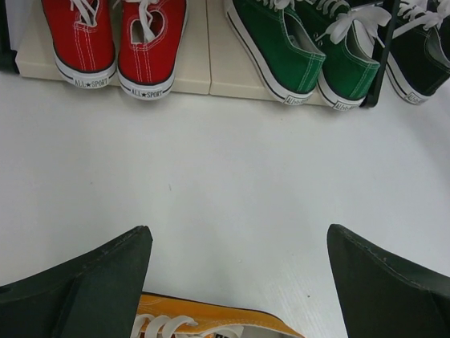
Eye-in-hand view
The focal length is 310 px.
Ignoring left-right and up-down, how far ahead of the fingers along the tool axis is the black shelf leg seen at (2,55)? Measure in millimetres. 269
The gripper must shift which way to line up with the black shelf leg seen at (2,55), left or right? left
